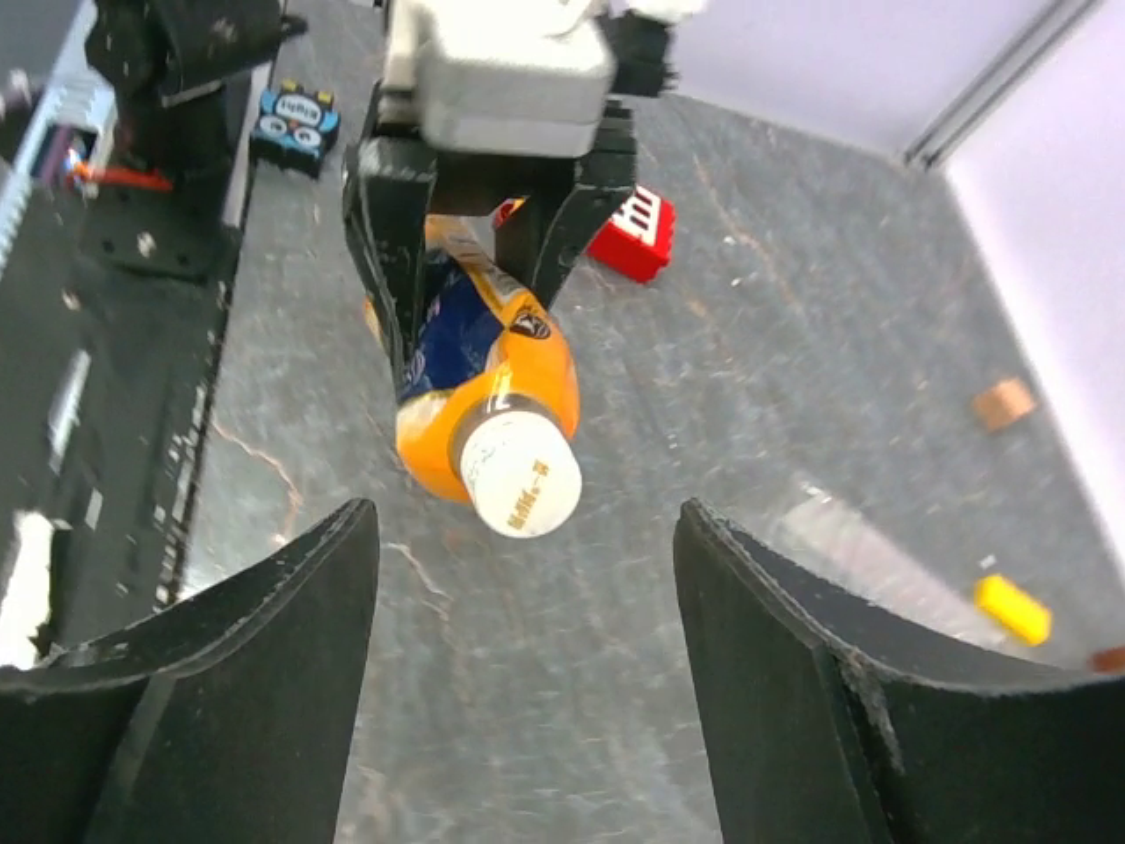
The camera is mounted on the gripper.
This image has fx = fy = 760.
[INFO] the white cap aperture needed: 29 mm.
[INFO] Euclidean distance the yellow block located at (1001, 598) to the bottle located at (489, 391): 483 mm.
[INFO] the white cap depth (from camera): 196 mm.
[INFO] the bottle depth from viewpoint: 220 mm.
